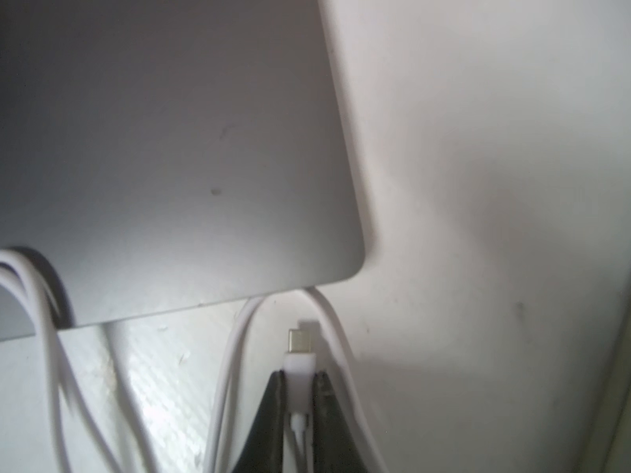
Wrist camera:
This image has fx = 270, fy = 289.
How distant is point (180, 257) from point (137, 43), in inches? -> 3.4in.
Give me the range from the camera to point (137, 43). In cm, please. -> 10.3cm.
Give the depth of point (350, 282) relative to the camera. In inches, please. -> 4.1in.
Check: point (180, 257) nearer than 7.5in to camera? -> Yes.
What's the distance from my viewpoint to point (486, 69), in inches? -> 5.0in.
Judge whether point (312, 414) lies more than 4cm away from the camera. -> Yes.
